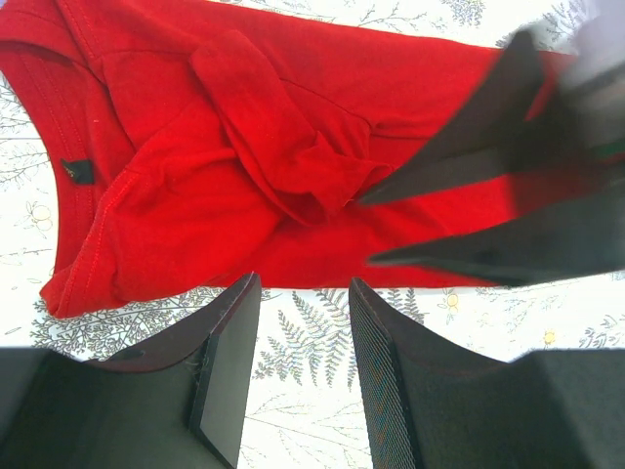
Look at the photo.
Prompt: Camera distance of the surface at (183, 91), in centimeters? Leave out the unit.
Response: 26.6

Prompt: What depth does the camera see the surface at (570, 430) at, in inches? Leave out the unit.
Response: 1.1

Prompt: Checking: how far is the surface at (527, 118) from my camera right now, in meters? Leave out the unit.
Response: 0.145

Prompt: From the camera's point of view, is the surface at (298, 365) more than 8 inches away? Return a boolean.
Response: True

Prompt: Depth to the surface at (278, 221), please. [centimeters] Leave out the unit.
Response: 27.5

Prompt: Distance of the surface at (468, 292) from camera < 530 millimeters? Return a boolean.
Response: True

